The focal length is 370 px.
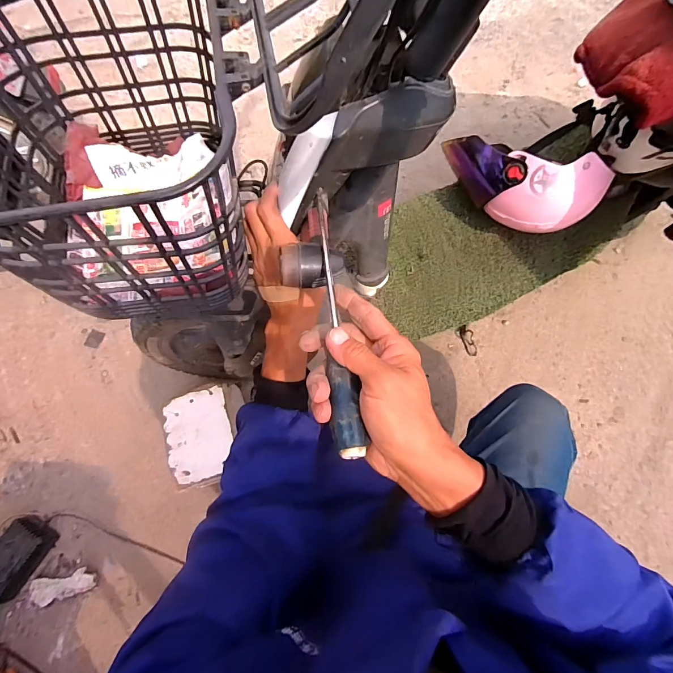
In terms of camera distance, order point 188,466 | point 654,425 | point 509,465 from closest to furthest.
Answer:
1. point 509,465
2. point 188,466
3. point 654,425

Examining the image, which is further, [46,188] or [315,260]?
[46,188]

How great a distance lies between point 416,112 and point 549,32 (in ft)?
5.334

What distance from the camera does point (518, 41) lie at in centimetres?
140.4

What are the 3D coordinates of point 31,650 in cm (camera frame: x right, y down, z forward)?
(-62.8, 64.6, 75.6)

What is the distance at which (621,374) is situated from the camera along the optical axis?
972 mm

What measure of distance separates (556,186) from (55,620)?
1.317m

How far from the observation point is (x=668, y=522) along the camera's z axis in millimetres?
855

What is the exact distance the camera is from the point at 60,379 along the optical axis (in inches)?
38.17

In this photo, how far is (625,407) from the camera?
37.12 inches

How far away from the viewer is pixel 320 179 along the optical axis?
1.213 ft

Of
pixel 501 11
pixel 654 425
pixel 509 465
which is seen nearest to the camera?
pixel 509 465

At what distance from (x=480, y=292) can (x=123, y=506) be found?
37.72 inches

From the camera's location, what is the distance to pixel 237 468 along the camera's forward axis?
1.344ft

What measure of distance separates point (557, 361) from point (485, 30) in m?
1.320

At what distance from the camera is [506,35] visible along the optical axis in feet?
4.641

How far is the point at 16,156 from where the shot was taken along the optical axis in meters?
0.401

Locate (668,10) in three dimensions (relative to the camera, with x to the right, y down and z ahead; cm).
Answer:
(41.0, -40.2, 45.3)

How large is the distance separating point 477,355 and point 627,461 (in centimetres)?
42.7

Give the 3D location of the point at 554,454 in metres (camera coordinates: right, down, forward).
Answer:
(0.358, 0.194, 0.604)

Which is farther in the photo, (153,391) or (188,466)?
(153,391)

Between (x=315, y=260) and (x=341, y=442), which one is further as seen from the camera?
(x=315, y=260)

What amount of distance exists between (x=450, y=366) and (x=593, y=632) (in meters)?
0.746
